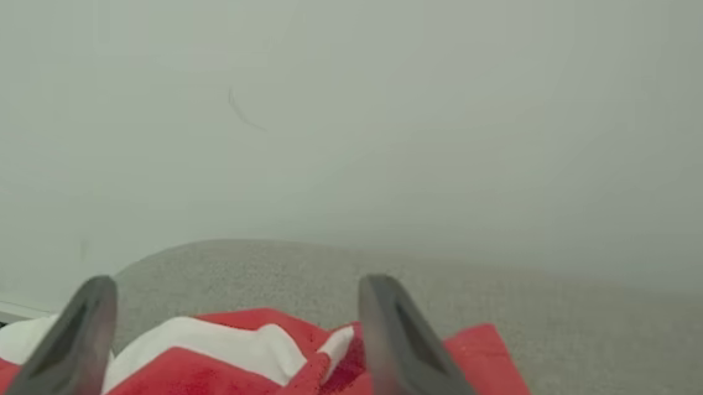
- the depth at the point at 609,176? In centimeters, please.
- 44.7 cm
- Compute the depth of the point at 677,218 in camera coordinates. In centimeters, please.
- 45.3 cm
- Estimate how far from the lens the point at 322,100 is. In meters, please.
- 0.454 m
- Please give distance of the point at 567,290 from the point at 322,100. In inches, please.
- 8.4 in
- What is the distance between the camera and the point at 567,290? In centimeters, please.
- 33.1 cm
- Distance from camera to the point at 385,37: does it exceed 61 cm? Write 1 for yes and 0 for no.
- 0
